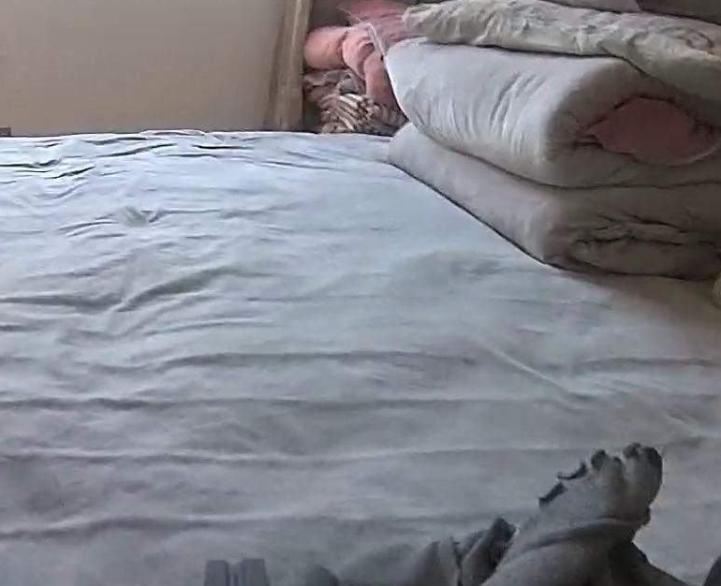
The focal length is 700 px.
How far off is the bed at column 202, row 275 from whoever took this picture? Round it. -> 60 cm.
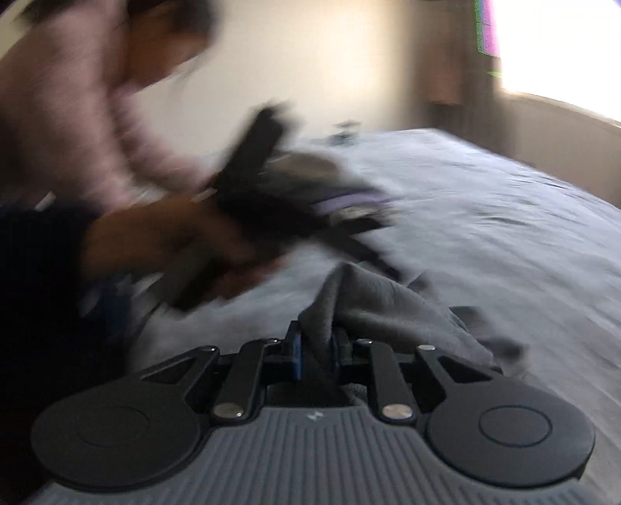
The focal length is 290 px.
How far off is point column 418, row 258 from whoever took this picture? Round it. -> 42 cm.
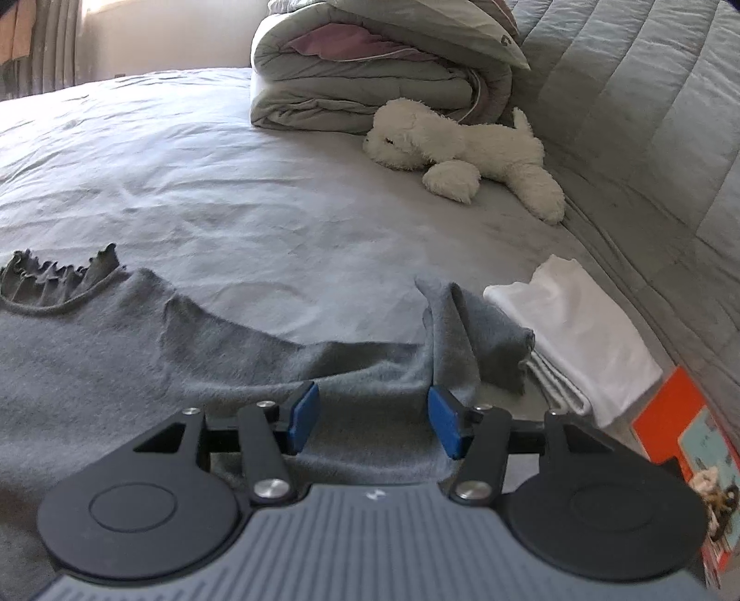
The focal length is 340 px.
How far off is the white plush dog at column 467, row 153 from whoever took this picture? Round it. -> 43 cm.
